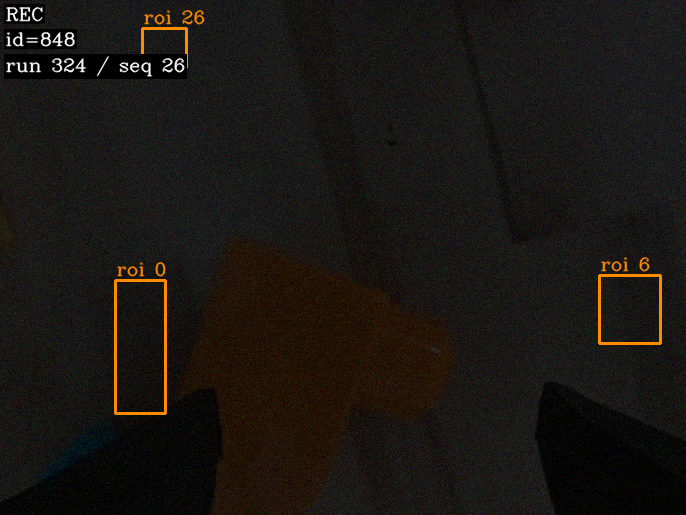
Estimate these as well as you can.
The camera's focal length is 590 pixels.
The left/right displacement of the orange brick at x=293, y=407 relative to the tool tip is 2.0 centimetres left.
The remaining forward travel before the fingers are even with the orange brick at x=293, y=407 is 2.1 centimetres.
